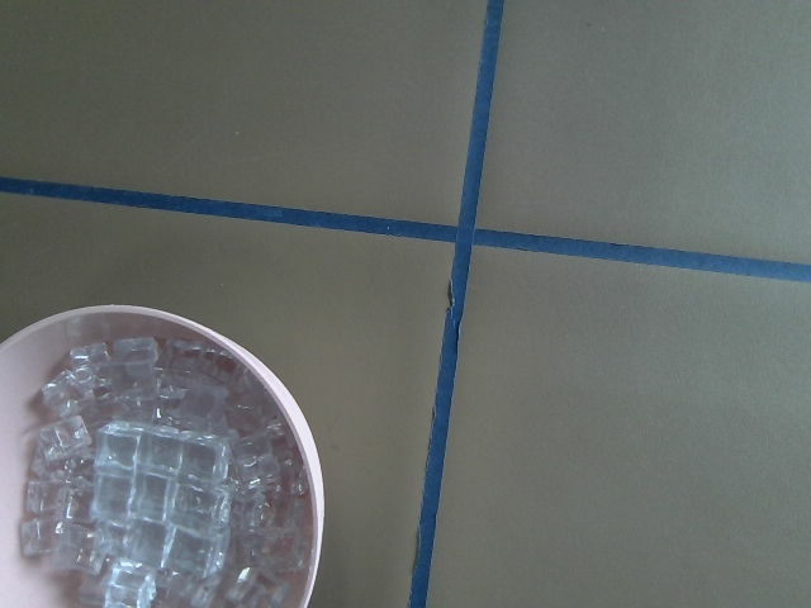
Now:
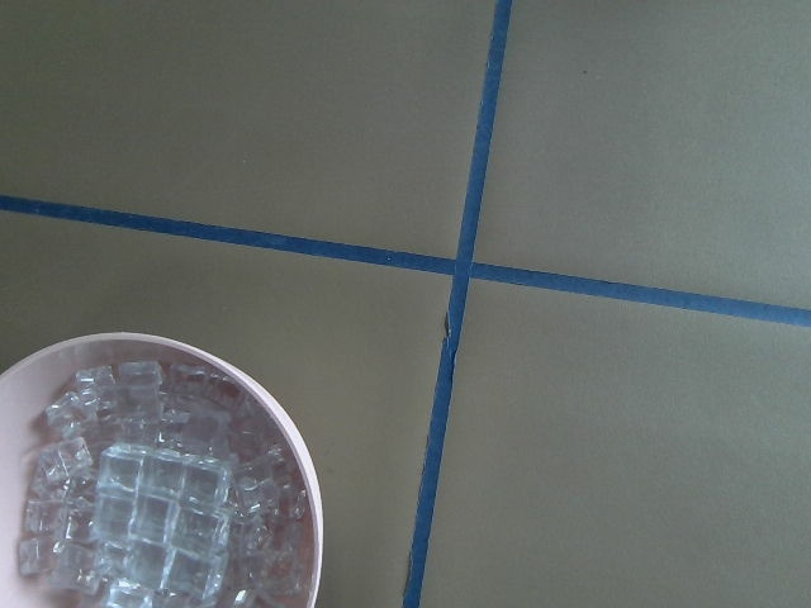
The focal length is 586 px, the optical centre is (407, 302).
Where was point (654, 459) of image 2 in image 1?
[670, 427]
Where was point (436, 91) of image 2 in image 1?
[433, 52]
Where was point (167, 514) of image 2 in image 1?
[166, 492]
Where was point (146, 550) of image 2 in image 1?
[146, 529]
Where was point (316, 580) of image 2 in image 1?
[315, 556]
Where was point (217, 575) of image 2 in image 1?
[219, 553]
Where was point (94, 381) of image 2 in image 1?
[89, 358]
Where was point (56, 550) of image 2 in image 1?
[58, 531]
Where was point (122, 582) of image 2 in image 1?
[123, 561]
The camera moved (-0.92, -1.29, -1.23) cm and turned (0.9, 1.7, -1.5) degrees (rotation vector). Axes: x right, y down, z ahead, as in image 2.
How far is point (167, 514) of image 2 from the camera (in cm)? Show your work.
In image 1: (166, 492)
Lens distortion: small
Corrected for the turn = (166, 492) rotated by (-0.9, -1.7, 1.5) degrees = (139, 498)
Disparity in x = 139 - 167 = -28 px
Pixels from centre = 139 - 407 = -268 px
Depth = (focal length * move right - pixels from centre * move ahead) / disparity = (586 * (-0.92) - (-268) * (-1.23)) / (-28) = (-539.12 - 329.64) / (-28) = -868.76 / (-28) = 31.0 cm
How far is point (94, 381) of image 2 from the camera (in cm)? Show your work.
In image 1: (89, 358)
Lens distortion: small
Corrected for the turn = (89, 358) rotated by (-0.9, -1.7, 1.5) degrees = (64, 360)
Disparity in x = 64 - 94 = -30 px
Pixels from centre = 64 - 407 = -343 px
Depth = (focal length * move right - pixels from centre * move ahead) / disparity = (586 * (-0.92) - (-343) * (-1.23)) / (-30) = (-539.12 - 421.89) / (-30) = -961.01 / (-30) = 32.0 cm
